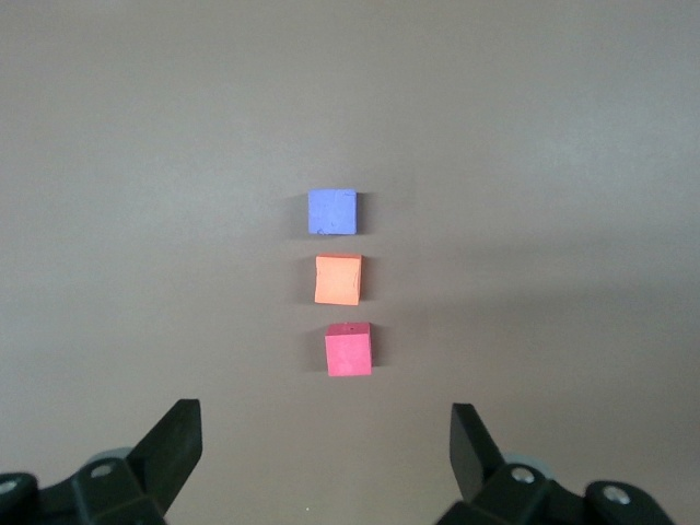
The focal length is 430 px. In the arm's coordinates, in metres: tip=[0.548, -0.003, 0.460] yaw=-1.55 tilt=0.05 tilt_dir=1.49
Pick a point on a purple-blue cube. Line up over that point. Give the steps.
Purple-blue cube: at (331, 207)
Going straight down, the gripper lands at: (361, 288)
Offset right in the picture ≈ -0.036 m
Offset up in the picture ≈ 0.109 m
Picture right, in the arm's axes = (cos(yaw), sin(yaw)) = (cos(-1.55), sin(-1.55)) = (0.021, -1.000)
Picture up, in the arm's axes = (-sin(yaw), cos(yaw)) = (1.000, 0.021)
Move = offset right × picture right + offset up × picture up = -0.036 × (0.021, -1.000) + 0.109 × (1.000, 0.021) = (0.108, 0.038) m
Goal = tip + move = (0.548, -0.003) + (0.108, 0.038) = (0.656, 0.035) m
Distance to move = √(0.108² + 0.038²) = 0.114 m
Lined up already (within 0.02 m)? 0.114 ≥ 0.02, so no
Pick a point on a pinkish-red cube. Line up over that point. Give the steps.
Pinkish-red cube: at (348, 347)
Going straight down, the gripper lands at: (361, 288)
Offset right in the picture ≈ -0.020 m
Offset up in the picture ≈ -0.082 m
Picture right, in the arm's axes = (cos(yaw), sin(yaw)) = (cos(-1.55), sin(-1.55)) = (0.021, -1.000)
Picture up, in the arm's axes = (-sin(yaw), cos(yaw)) = (1.000, 0.021)
Move = offset right × picture right + offset up × picture up = -0.020 × (0.021, -1.000) + (-0.082) × (1.000, 0.021) = (-0.082, 0.018) m
Goal = tip + move = (0.548, -0.003) + (-0.082, 0.018) = (0.466, 0.015) m
Distance to move = √((-0.082)² + 0.018²) = 0.084 m
Lined up already (within 0.02 m)? 0.084 ≥ 0.02, so no
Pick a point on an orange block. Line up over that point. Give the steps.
Orange block: at (339, 272)
Going straight down, the gripper lands at: (361, 288)
Offset right in the picture ≈ -0.029 m
Offset up in the picture ≈ 0.022 m
Picture right, in the arm's axes = (cos(yaw), sin(yaw)) = (cos(-1.55), sin(-1.55)) = (0.021, -1.000)
Picture up, in the arm's axes = (-sin(yaw), cos(yaw)) = (1.000, 0.021)
Move = offset right × picture right + offset up × picture up = -0.029 × (0.021, -1.000) + 0.022 × (1.000, 0.021) = (0.021, 0.029) m
Goal = tip + move = (0.548, -0.003) + (0.021, 0.029) = (0.569, 0.026) m
Distance to move = √(0.021² + 0.029²) = 0.036 m
Lined up already (within 0.02 m)? 0.036 ≥ 0.02, so no
